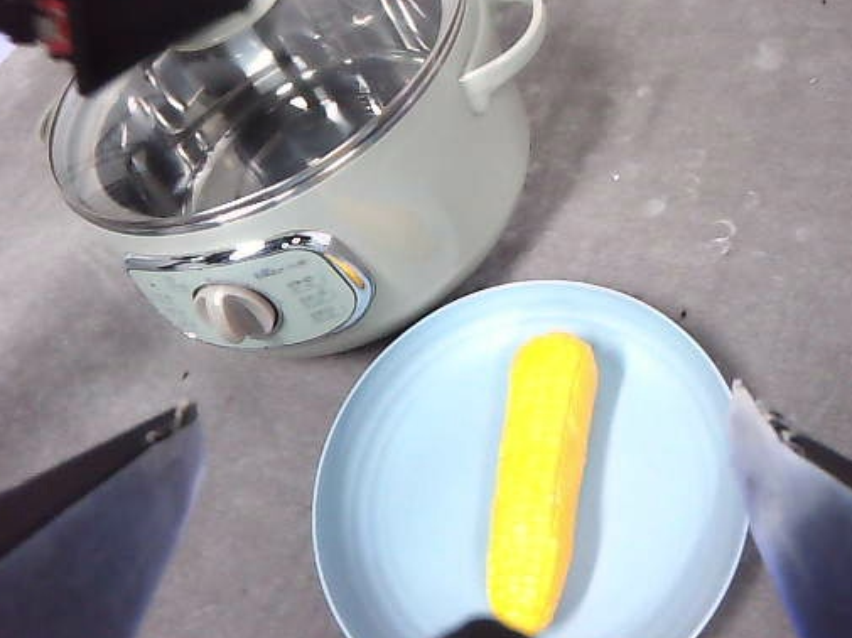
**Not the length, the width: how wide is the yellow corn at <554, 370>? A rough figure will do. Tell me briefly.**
It measures about 0.04 meters.

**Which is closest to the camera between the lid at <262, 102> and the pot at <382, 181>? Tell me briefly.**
The pot sits closer.

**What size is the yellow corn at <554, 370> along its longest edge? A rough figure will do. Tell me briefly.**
About 0.13 meters.

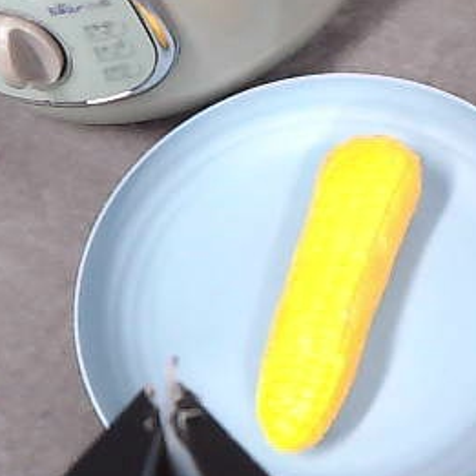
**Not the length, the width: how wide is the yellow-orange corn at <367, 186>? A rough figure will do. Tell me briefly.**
It measures about 0.04 meters.

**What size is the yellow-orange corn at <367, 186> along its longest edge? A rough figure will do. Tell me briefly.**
About 0.13 meters.

